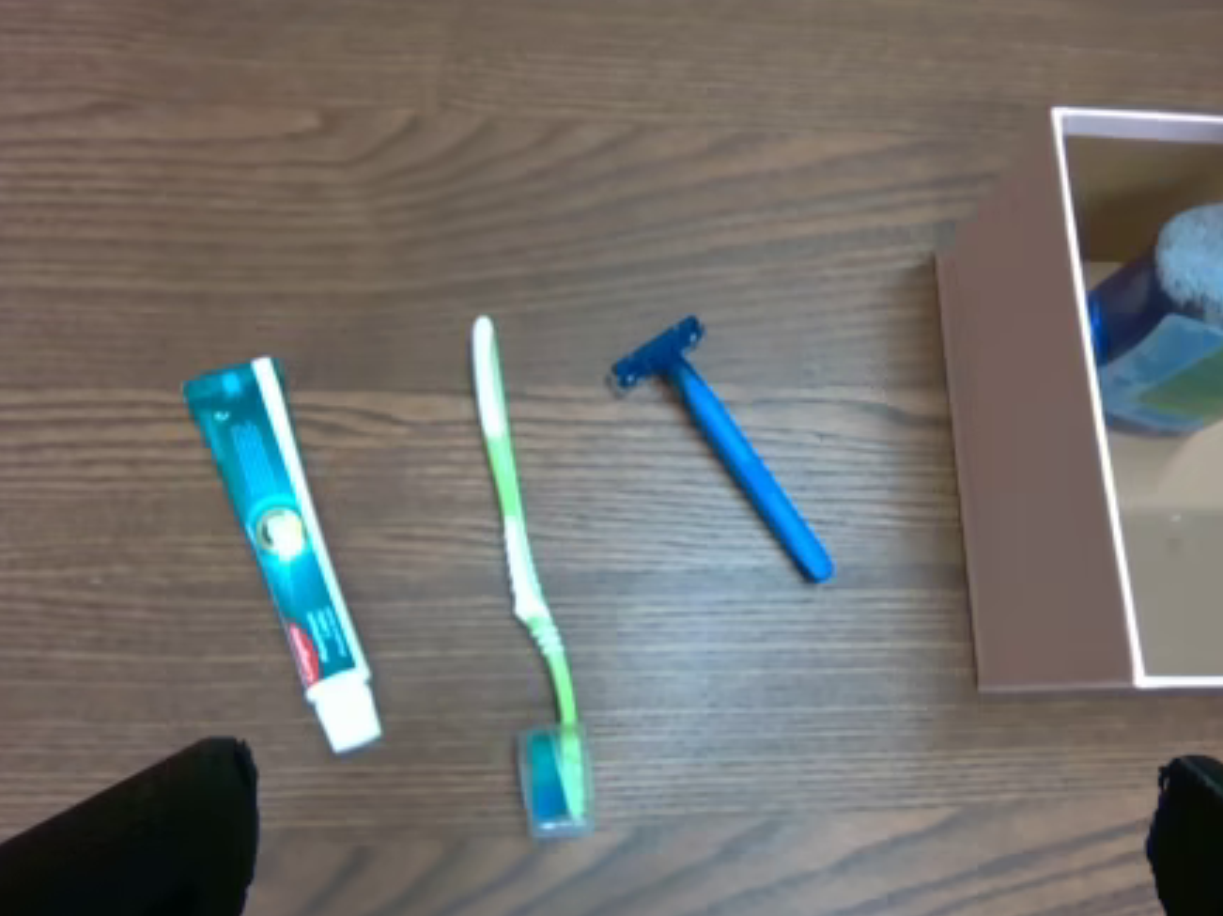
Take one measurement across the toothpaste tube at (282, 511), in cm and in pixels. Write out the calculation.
Real size ≈ 14.5 cm
Endpoints: (226, 369), (373, 738)
Size in pixels = √((373 − 226)² + (738 − 369)²) = 397 px
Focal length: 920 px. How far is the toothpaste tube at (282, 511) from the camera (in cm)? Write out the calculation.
Distance = focal length × real size ÷ size in pixels = 920 × 14.5 ÷ 397 = 33.6 cm
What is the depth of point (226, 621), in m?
0.317
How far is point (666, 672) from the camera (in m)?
0.334
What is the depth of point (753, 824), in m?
0.325
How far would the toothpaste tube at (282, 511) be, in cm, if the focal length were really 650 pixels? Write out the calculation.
Distance = focal length × real size ÷ size in pixels = 650 × 14.5 ÷ 397 = 23.7 cm
